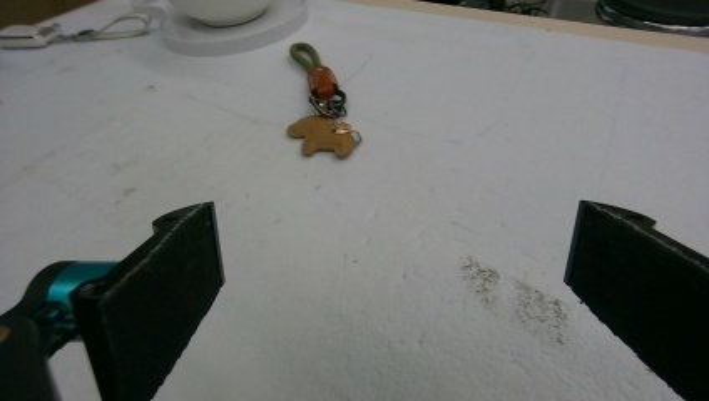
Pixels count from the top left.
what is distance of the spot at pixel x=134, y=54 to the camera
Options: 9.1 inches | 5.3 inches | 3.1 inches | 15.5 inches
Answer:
15.5 inches
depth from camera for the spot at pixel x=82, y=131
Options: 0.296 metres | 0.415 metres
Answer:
0.296 metres
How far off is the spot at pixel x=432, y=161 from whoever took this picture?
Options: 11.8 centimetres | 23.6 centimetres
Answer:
23.6 centimetres
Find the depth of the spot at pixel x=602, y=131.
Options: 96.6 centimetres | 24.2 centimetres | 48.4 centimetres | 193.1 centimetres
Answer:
24.2 centimetres
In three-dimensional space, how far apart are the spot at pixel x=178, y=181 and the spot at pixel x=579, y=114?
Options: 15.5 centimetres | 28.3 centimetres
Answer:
28.3 centimetres
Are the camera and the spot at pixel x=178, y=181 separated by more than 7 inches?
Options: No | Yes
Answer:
Yes
